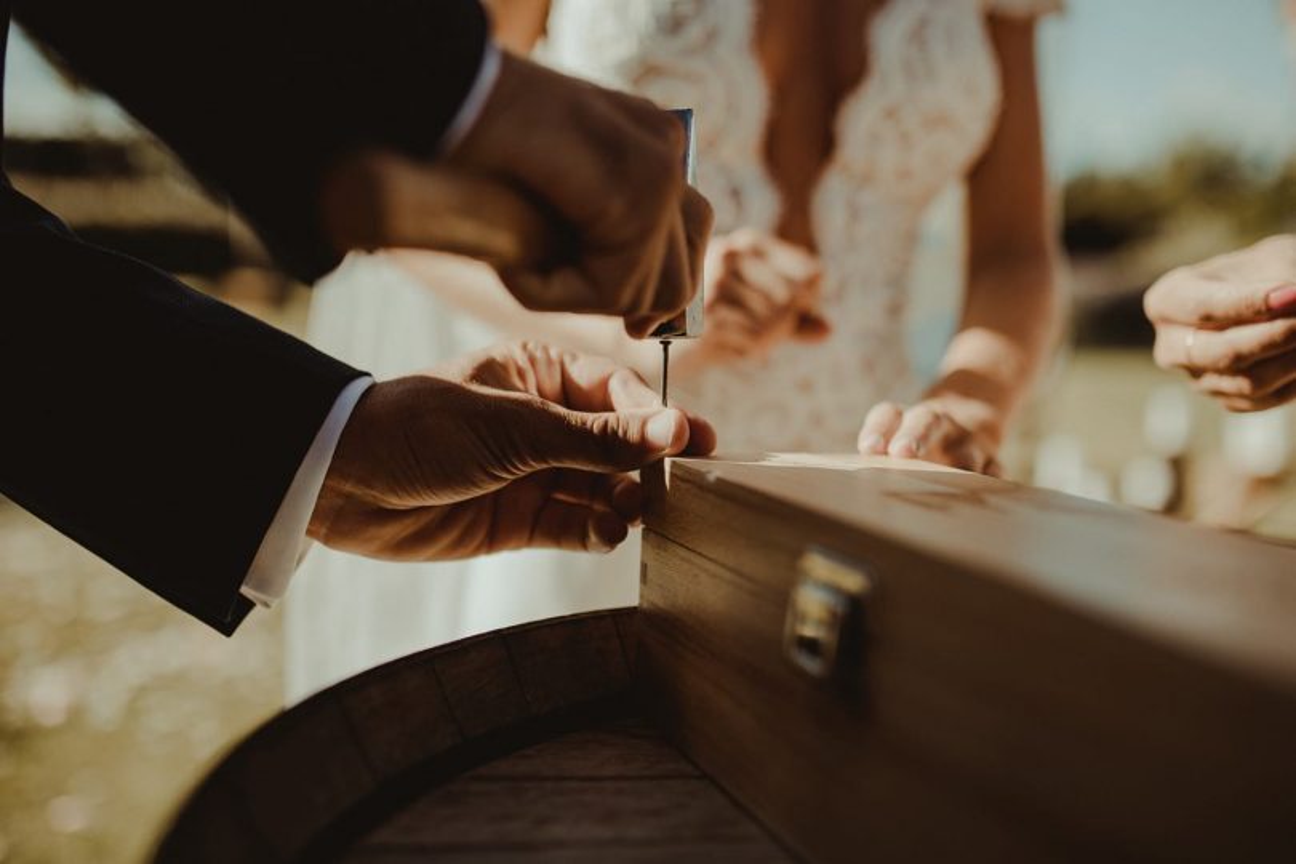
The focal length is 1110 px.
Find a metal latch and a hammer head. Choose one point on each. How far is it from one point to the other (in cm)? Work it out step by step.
Metal latch: pixel (823, 610), depth ~ 32.3 cm
Hammer head: pixel (695, 308), depth ~ 43.1 cm
Gap across the image ~ 10.5 cm
Depth gap = 43.1 - 32.3 = 10.8 cm
Straight-line distance = sqrt(gap across the image**2 + depth gap**2) = sqrt(10.5**2 + 10.8**2) = 15.1 cm
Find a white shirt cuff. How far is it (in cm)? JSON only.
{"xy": [300, 506], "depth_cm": 44.3}
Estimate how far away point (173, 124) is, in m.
0.29
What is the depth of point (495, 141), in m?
0.30
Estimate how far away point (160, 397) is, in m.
0.42
